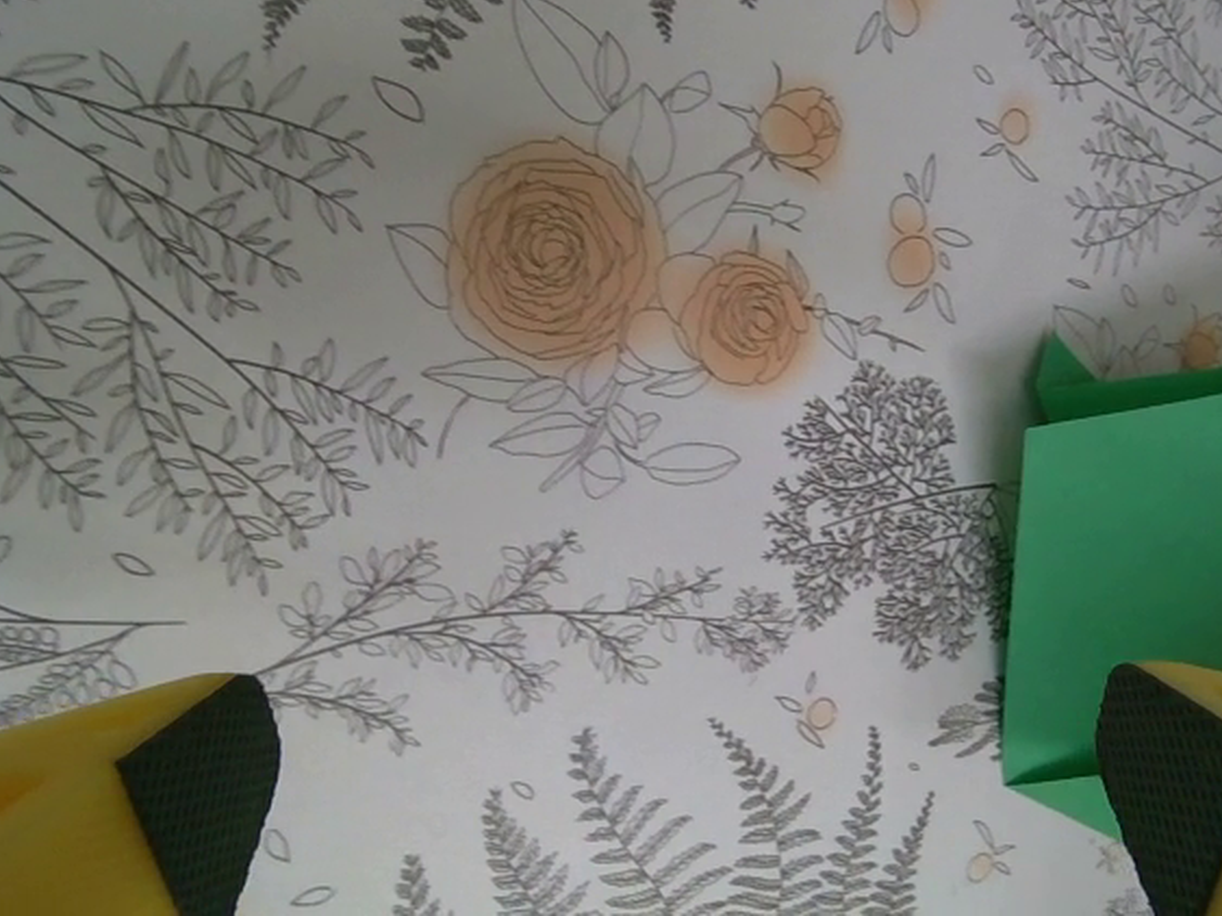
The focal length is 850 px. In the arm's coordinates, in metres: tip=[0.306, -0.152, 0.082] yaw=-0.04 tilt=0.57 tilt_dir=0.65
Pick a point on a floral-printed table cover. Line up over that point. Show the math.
Floral-printed table cover: pixel (517, 287)
Spot straight below the gripper: (514, 553)
Error right in the picture: about 0.001 m
Error up in the picture: about 0.048 m
Picture right, in the arm's axes = (cos(yaw), sin(yaw)) = (cos(-0.04), sin(-0.04)) = (0.999, -0.040)
Picture up, in the arm's axes = (-sin(yaw), cos(yaw)) = (0.040, 0.999)
Move = error right * picture right + error up * picture up = 0.001 * (0.999, -0.040) + 0.048 * (0.040, 0.999) = (0.003, 0.048) m
New position = tip + move = (0.306, -0.152) + (0.003, 0.048) = (0.309, -0.104) m
Distance to move = sqrt(0.003^2 + 0.048^2) = 0.048 m
Already lined up (within 0.02 m)? 0.048 >= 0.02, so no
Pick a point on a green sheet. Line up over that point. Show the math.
Green sheet: pixel (1184, 524)
Spot straight below the gripper: (514, 553)
Error right in the picture: about 0.152 m
Error up in the picture: about -0.008 m (measured parallel to the ground, though from here the point appears above the landing spot)
Picture right, in the arm's axes = (cos(yaw), sin(yaw)) = (cos(-0.04), sin(-0.04)) = (0.999, -0.040)
Picture up, in the arm's axes = (-sin(yaw), cos(yaw)) = (0.040, 0.999)
Move = error right * picture right + error up * picture up = 0.152 * (0.999, -0.040) + (-0.008) * (0.040, 0.999) = (0.152, -0.014) m
New position = tip + move = (0.306, -0.152) + (0.152, -0.014) = (0.458, -0.166) m
Distance to move = sqrt(0.152^2 + (-0.014)^2) = 0.153 m
Already lined up (within 0.02 m)? 0.153 >= 0.02, so no
